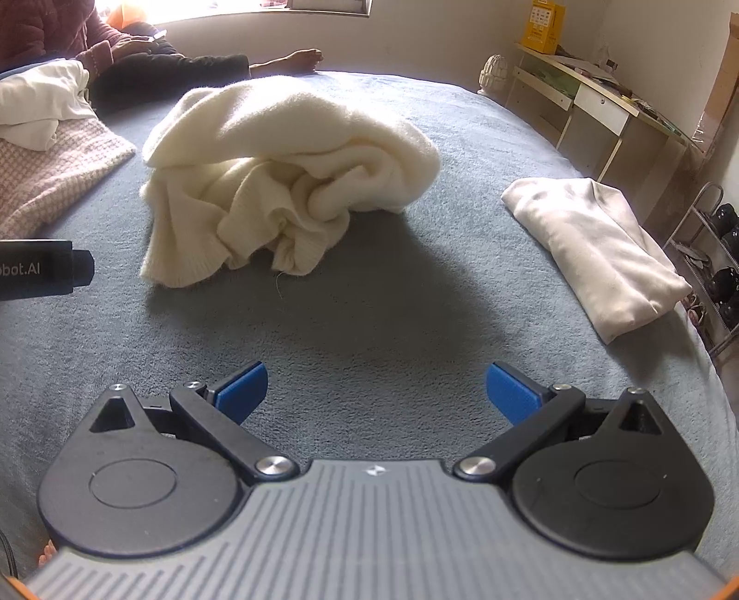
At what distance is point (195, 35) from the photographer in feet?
3.769

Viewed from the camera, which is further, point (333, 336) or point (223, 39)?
point (223, 39)

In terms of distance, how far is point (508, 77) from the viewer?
1.467 meters

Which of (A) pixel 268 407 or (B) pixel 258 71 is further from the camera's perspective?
(B) pixel 258 71

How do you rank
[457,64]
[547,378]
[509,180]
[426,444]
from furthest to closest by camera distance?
[457,64] → [509,180] → [547,378] → [426,444]

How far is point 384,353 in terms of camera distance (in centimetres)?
27.9

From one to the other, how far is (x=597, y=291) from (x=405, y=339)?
231mm

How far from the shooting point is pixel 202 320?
0.272m

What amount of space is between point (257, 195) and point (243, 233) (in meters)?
0.039

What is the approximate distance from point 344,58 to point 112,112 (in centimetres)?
118.0

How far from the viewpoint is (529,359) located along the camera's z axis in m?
0.293

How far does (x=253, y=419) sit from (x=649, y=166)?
158.5cm

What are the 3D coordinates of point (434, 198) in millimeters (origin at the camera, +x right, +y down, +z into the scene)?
(80, -116, 444)

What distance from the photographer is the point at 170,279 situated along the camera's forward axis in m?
0.281

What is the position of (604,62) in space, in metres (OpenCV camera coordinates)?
(1.198, -1.165, 1.198)

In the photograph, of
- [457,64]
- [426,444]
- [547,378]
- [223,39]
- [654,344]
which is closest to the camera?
[426,444]

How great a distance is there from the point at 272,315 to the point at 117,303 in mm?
162

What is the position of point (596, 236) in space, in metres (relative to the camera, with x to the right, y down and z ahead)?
(0.290, -0.065, 0.380)

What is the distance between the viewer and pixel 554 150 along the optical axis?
0.750 m

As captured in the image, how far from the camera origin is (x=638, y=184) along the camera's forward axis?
1099mm

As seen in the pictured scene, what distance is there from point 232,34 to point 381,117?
1.530 m

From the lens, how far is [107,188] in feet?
1.231

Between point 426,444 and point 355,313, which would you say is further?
point 355,313
